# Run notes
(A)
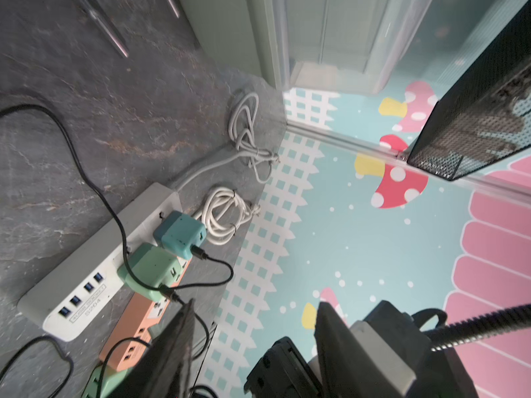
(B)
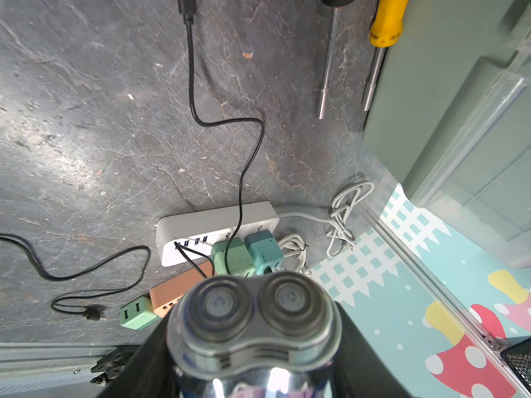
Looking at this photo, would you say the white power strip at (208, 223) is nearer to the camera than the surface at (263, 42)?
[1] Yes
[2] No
2
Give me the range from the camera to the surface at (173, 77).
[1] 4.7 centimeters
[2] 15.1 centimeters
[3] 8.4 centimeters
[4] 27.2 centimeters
2
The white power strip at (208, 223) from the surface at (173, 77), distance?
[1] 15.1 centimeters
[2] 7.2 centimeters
1
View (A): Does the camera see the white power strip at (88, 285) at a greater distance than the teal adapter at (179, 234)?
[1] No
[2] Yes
1
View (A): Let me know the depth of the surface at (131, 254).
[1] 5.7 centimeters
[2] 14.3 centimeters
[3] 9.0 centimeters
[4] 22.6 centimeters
4
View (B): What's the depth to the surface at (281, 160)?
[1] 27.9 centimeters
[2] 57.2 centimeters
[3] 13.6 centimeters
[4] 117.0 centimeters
1
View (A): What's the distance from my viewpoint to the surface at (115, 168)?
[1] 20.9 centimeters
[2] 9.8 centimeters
1
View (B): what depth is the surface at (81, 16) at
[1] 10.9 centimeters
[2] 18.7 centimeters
1
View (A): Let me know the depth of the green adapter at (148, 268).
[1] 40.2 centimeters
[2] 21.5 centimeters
2
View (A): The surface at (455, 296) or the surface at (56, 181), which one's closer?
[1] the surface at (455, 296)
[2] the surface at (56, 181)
2
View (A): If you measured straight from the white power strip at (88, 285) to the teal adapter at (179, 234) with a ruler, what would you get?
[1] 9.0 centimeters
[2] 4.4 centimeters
1
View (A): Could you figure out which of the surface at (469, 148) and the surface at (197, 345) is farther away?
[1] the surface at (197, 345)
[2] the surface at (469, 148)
1
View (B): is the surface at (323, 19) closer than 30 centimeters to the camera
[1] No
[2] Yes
2
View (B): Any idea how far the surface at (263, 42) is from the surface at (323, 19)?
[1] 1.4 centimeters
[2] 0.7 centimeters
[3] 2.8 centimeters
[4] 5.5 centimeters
4
